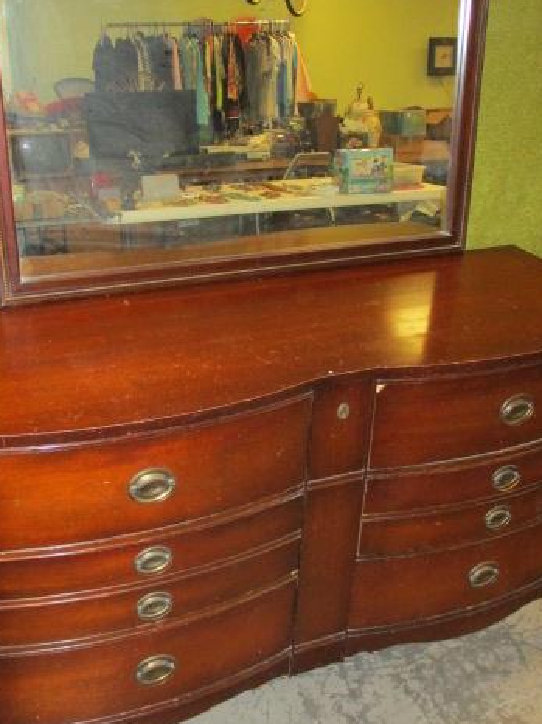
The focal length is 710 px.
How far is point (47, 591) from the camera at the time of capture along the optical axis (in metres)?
1.15

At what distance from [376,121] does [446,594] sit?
3.47 ft

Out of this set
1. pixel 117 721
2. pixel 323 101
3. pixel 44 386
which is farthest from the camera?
pixel 323 101

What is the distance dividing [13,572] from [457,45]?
146cm

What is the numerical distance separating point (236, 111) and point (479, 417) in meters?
0.78

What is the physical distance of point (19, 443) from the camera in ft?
3.31

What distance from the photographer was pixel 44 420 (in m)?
1.03

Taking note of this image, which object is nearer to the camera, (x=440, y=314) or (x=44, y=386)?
(x=44, y=386)

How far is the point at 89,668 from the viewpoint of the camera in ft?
4.09

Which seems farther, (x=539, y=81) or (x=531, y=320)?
(x=539, y=81)

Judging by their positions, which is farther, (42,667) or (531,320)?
(531,320)

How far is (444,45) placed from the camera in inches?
64.7

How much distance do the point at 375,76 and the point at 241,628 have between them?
46.9 inches

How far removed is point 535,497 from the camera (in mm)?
1552

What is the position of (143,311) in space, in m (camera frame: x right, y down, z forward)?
(-0.25, -0.10, 1.41)

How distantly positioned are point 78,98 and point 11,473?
72cm

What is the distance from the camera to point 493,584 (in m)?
1.61

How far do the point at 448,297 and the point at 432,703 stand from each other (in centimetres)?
95

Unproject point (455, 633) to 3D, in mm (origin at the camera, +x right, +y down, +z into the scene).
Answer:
(407, 598, 1619)

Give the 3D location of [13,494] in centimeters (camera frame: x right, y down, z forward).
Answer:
(-39, 20, 106)

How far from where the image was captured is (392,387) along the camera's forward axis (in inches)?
50.2

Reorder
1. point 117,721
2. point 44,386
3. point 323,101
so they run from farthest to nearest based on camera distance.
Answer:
point 323,101 > point 117,721 > point 44,386

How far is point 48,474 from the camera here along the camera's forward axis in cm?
106
